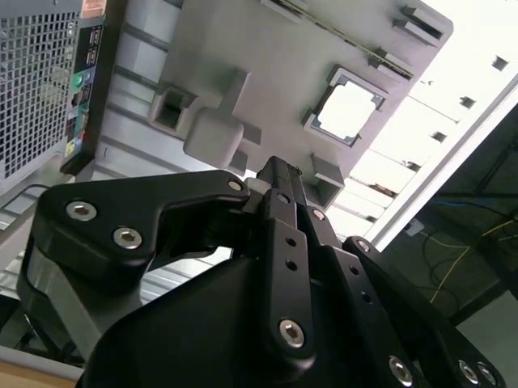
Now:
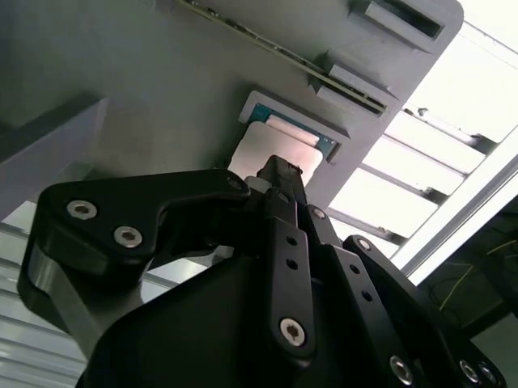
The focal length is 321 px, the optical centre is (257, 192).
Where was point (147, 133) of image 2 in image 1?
[271, 94]
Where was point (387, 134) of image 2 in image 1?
[410, 96]
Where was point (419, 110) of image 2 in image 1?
[429, 81]
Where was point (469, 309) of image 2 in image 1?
[467, 289]
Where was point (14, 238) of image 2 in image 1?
[164, 168]
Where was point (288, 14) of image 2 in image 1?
[361, 26]
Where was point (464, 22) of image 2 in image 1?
[454, 31]
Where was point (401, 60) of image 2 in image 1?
[420, 51]
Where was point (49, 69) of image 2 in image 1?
[221, 55]
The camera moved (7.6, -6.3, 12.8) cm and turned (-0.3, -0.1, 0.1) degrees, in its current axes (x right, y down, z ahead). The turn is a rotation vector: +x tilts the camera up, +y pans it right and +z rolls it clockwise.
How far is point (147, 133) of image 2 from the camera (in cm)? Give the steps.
Match in image 1: (271, 94)
Lens distortion: small
With the camera's turn undone = (271, 94) rotated by (0.3, 0.1, -0.1) degrees = (271, 92)
Disparity in x = 271 − 147 = 124 px
Pixels from centre = 271 − 257 = 14 px
Depth = (focal length × move right − pixels from centre × move ahead) / disparity = (321 × 7.6 − 14 × 12.8) / 124 = (2439.6 − 179.2) / 124 = 2260.4 / 124 = 18.2 cm
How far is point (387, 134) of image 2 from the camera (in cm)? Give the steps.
Match in image 1: (410, 96)
Lens distortion: small
With the camera's turn undone = (410, 96) rotated by (0.3, 0.1, -0.1) degrees = (411, 94)
Disparity in y = 94 − 134 = -40 px
Pixels from centre = 94 − 192 = -98 px
Depth = (focal length × move down − pixels from centre × move ahead) / disparity = (321 × (-6.3) − (-98) × 12.8) / (-40) = (-2022.3 − (-1254.4)) / (-40) = -767.9 / (-40) = 19.2 cm
